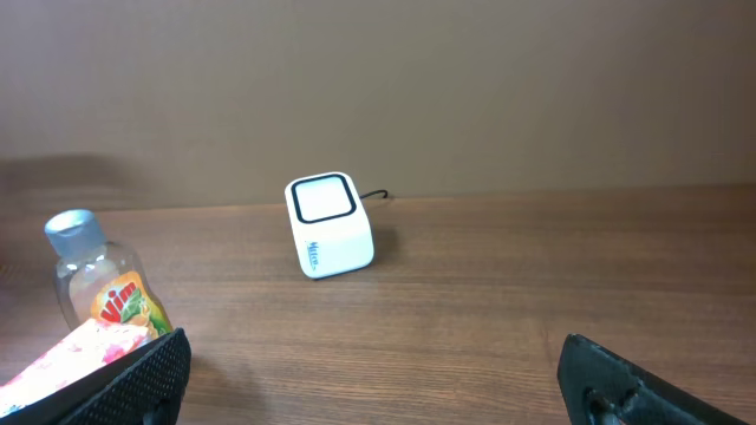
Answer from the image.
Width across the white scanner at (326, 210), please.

The true width of the white scanner at (326, 210) is 8.6 centimeters.

